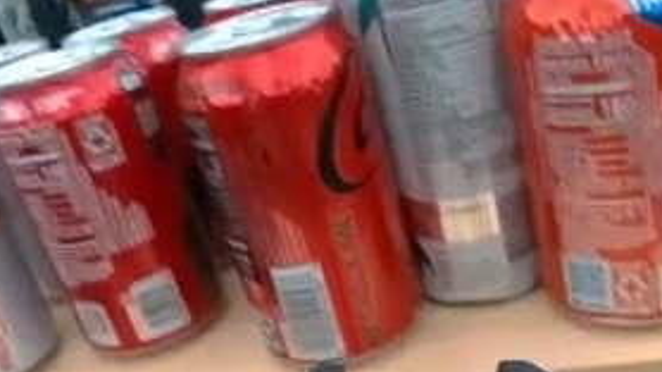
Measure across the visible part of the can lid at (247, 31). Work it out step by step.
Real span ~ 5.0 cm
Edge pixels: (184, 47), (332, 10)
Span in the image = sqrt((332 - 184)**2 + (47 - 10)**2) = 153 px
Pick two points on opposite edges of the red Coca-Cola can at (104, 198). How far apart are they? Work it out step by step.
Real span ~ 6.0 cm
Edge pixels: (35, 228), (178, 168)
Span in the image = sqrt((178 - 35)**2 + (228 - 168)**2) = 155 px
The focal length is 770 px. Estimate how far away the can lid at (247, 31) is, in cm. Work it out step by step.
Distance = focal length * real span / span in the image = 770 * 5.0 / 153 = 25.2 cm
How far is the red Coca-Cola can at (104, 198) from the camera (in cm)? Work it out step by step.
Distance = focal length * real span / span in the image = 770 * 6.0 / 155 = 29.8 cm
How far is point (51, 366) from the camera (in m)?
0.341
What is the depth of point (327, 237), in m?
0.258
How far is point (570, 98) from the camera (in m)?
0.228
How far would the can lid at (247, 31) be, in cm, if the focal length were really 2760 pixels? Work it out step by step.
Distance = focal length * real span / span in the image = 2760 * 5.0 / 153 = 90.2 cm
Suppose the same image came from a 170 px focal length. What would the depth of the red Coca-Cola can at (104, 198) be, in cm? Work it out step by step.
Distance = focal length * real span / span in the image = 170 * 6.0 / 155 = 6.6 cm
